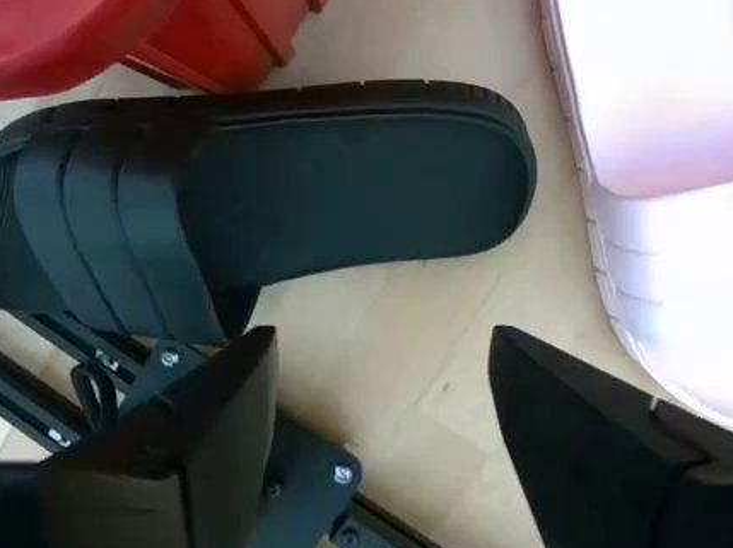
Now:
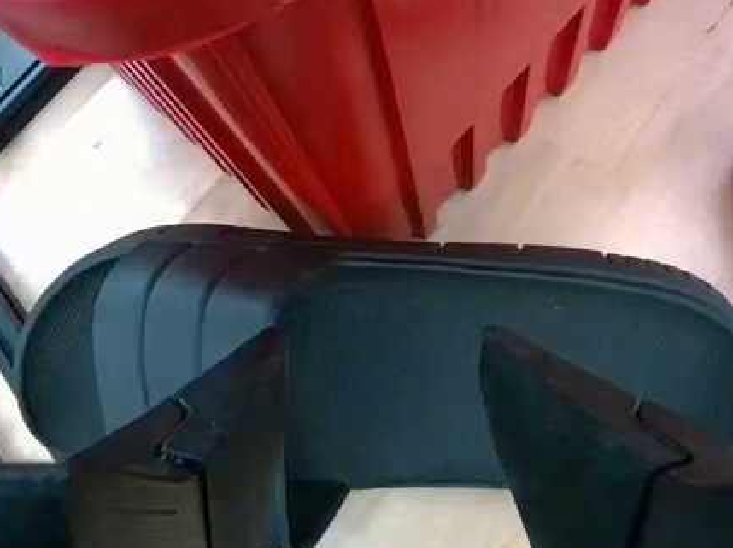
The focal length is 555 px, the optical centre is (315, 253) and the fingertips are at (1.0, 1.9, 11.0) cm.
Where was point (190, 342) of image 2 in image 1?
[111, 217]
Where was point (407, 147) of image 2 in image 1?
[256, 20]
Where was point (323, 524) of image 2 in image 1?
[246, 316]
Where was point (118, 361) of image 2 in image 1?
[52, 241]
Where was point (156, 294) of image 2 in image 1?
[68, 181]
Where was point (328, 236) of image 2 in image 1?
[201, 96]
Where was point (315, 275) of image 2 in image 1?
[201, 149]
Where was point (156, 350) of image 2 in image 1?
[84, 229]
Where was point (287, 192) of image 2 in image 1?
[159, 72]
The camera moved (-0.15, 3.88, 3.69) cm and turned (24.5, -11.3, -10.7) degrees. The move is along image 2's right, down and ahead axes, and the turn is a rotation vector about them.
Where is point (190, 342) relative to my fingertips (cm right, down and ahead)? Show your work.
In image 1: (111, 217)
Lens distortion: small
Without the rotation = (111, 217) rotated by (-24.5, 11.3, 10.7) degrees = (210, 430)
Shift in y = 430 − 342 = 88 px
Pixels from centre = 430 − 253 = 177 px
Depth = (focal length × move down − pixels from centre × move ahead) ÷ shift = (555 × 3.88 − 177 × 3.69) ÷ 88 = (2153.4 − 653.13) ÷ 88 = 1500.27 ÷ 88 = 17.0 cm
Right of the camera = (x − centre x) × depth ÷ focal length = (190 − 315) × 17.0 ÷ 555 = -3.8 cm
Down from the camera = (y − centre y) × depth ÷ focal length = (342 − 253) × 17.0 ÷ 555 = 2.7 cm
From the fingertips = (right, down, depth) − fingertips = (-3.8, 2.7, 17.0) − (1.0, 1.9, 11.0) = (-4.8, 0.8, 6.0) cm
Would closing now pinch that exact spot? no
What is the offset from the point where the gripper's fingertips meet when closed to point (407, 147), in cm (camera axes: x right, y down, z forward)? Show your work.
In image 1: (256, 20)
Lens distortion: small
Without the rotation = (256, 20) rotated by (-24.5, 11.3, 10.7) degrees = (387, 272)
Shift in y = 272 − 147 = 125 px
Pixels from centre = 272 − 253 = 19 px
Depth = (focal length × move down − pixels from centre × move ahead) ÷ shift = (555 × 3.88 − 19 × 3.69) ÷ 125 = (2153.4 − 70.11) ÷ 125 = 2083.29 ÷ 125 = 16.7 cm
Right of the camera = (x − centre x) × depth ÷ focal length = (407 − 315) × 16.7 ÷ 555 = 2.8 cm
Down from the camera = (y − centre y) × depth ÷ focal length = (147 − 253) × 16.7 ÷ 555 = -3.2 cm
From the fingertips = (right, down, depth) − fingertips = (2.8, -3.2, 16.7) − (1.0, 1.9, 11.0) = (1.8, -5.1, 5.7) cm
Would closing now pinch that exact spot? no
